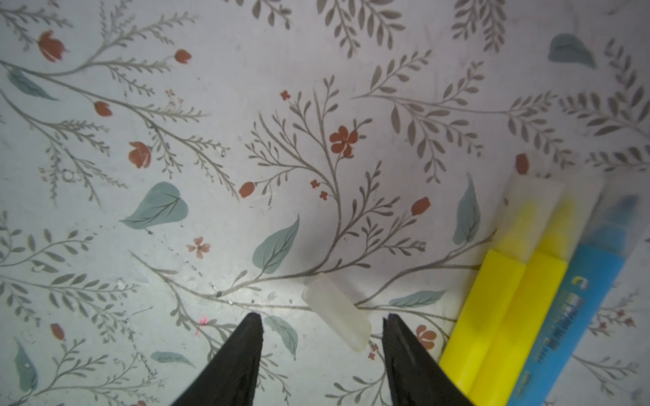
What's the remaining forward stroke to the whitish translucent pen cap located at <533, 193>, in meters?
0.037 meters
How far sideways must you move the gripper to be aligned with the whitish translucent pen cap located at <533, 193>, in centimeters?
Right: 10.1 centimeters
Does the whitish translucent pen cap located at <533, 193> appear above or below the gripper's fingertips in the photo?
Above
